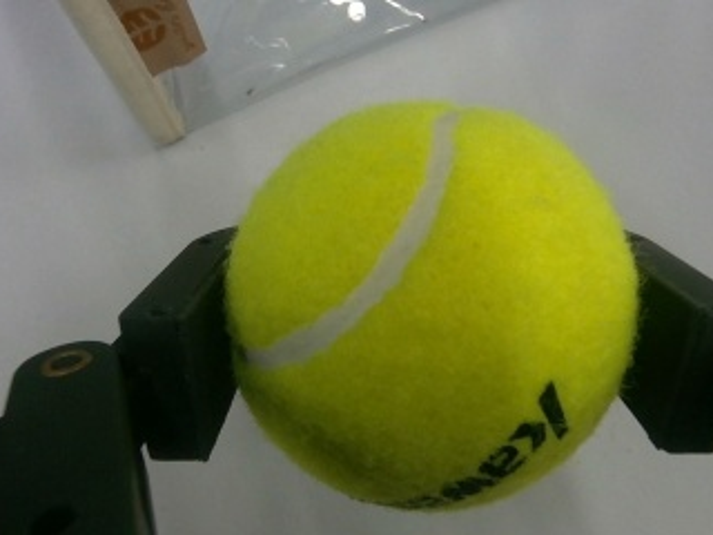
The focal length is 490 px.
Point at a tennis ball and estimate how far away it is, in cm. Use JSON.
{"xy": [431, 273], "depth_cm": 6.4}
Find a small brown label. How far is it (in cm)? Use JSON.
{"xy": [159, 23], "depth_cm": 12.1}
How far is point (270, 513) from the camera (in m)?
0.145
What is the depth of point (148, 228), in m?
0.158
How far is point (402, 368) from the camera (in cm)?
6.4
